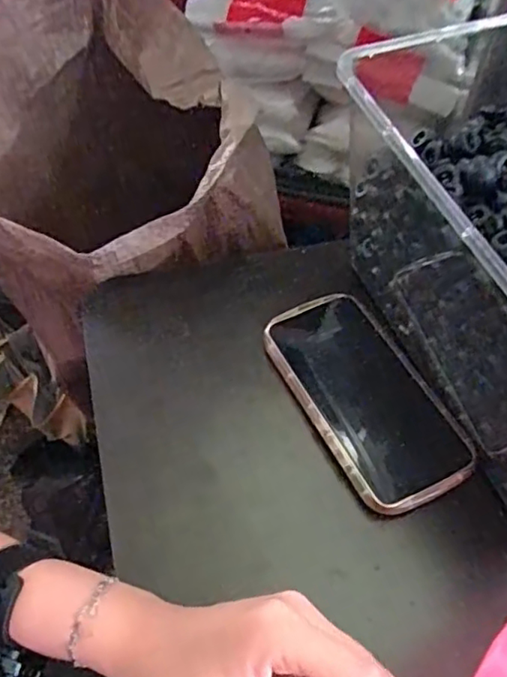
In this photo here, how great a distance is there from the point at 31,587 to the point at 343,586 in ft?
0.545

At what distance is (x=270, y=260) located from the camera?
46.2cm

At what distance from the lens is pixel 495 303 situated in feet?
0.927

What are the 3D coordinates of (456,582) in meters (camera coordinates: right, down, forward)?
(0.115, 0.139, 0.315)

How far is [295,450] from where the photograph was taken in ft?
1.194

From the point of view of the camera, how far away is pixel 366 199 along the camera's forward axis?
1.287 feet

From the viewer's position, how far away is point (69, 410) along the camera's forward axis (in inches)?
41.26

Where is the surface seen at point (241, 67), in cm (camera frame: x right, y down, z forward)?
(-1.5, -34.6, 81.9)

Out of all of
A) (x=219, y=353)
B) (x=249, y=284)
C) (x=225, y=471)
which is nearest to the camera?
(x=225, y=471)

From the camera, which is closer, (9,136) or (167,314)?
(167,314)

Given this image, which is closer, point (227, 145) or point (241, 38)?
point (227, 145)

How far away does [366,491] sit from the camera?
335mm

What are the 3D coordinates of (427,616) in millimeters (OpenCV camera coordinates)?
(97, 155, 307)

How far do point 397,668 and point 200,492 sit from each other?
0.148 m

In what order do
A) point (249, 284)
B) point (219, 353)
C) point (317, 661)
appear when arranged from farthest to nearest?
point (249, 284) > point (219, 353) > point (317, 661)

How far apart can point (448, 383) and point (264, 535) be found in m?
0.148

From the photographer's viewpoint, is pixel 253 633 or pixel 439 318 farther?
pixel 439 318

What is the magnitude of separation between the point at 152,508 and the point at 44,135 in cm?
48.9

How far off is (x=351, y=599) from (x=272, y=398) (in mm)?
134

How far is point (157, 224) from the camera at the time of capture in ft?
1.440

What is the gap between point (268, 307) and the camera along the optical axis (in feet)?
1.383

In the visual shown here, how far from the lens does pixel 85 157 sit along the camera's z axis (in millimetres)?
717

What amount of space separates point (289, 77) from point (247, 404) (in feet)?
1.940
